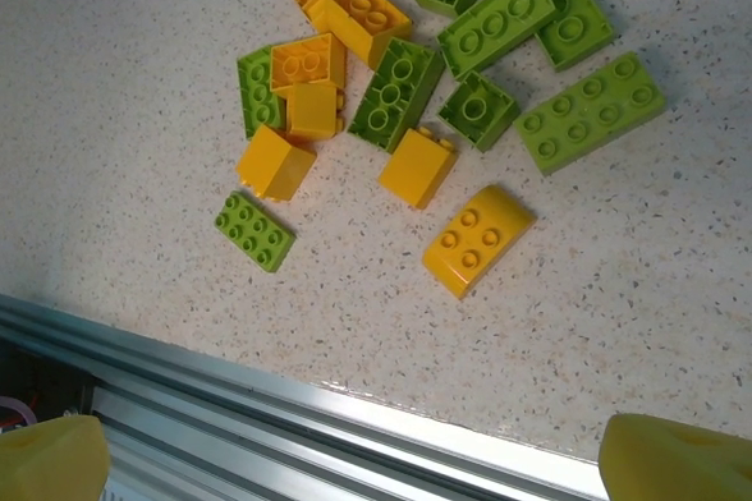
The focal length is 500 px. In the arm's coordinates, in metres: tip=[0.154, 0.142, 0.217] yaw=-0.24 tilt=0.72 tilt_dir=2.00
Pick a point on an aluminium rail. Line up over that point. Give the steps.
Aluminium rail: pixel (317, 441)
Going straight down, the gripper lands at: (531, 344)
Gap right in the image: about -0.143 m
Gap up in the image: about -0.072 m
Image right, in the arm's axes = (cos(yaw), sin(yaw)) = (cos(-0.24), sin(-0.24)) = (0.971, -0.238)
Image up, in the arm's axes = (-sin(yaw), cos(yaw)) = (0.238, 0.971)
Move = gap right * image right + gap up * image up = -0.143 * (0.971, -0.238) + (-0.072) * (0.238, 0.971) = (-0.156, -0.036) m
New position = tip + move = (0.154, 0.142) + (-0.156, -0.036) = (-0.002, 0.106) m
Distance to move = sqrt((-0.156)^2 + (-0.036)^2) = 0.160 m
Lined up before the move (within 0.02 m)? 0.160 >= 0.02, so no
